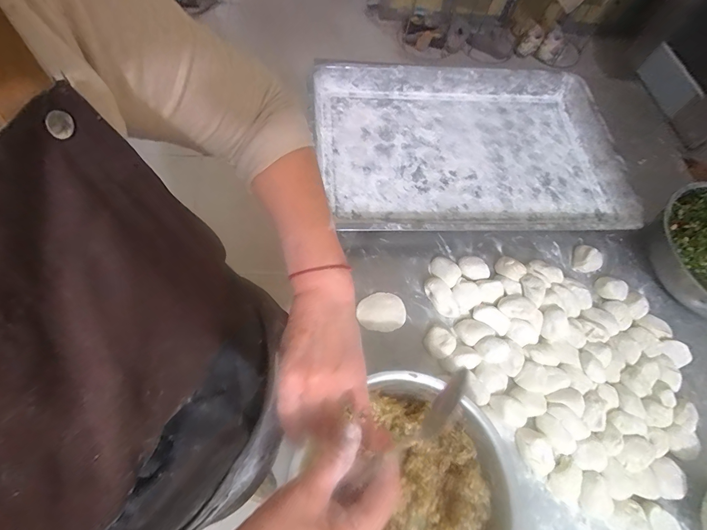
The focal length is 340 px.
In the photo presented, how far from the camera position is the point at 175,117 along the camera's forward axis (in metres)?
0.255

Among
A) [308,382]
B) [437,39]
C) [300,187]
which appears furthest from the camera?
[437,39]

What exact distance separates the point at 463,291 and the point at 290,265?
12.40 inches

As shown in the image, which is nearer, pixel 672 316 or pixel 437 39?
pixel 672 316

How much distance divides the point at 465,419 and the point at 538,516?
0.169 m

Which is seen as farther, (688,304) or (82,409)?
(688,304)

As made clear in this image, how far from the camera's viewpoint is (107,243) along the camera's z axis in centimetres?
17.3

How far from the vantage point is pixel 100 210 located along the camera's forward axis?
0.558 feet

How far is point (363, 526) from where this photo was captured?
0.711ft

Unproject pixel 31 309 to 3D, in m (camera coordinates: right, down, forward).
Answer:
(-0.136, 0.019, 0.144)

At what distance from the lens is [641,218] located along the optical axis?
59.1 centimetres

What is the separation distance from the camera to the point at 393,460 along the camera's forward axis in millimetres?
246

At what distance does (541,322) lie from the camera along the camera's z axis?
0.512 meters

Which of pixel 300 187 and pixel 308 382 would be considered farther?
pixel 300 187

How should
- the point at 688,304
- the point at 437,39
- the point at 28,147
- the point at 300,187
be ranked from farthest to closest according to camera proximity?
the point at 437,39 → the point at 688,304 → the point at 300,187 → the point at 28,147

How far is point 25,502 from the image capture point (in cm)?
14.3

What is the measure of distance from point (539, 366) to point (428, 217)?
0.940 ft

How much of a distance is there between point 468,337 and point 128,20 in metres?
0.502

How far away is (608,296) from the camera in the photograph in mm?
567

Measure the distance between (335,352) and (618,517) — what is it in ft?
1.489

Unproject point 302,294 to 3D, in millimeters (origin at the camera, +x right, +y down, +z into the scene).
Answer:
(-48, 28, 316)

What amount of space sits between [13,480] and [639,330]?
709 millimetres

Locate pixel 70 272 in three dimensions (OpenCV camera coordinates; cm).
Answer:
(-13.1, 0.4, 15.7)
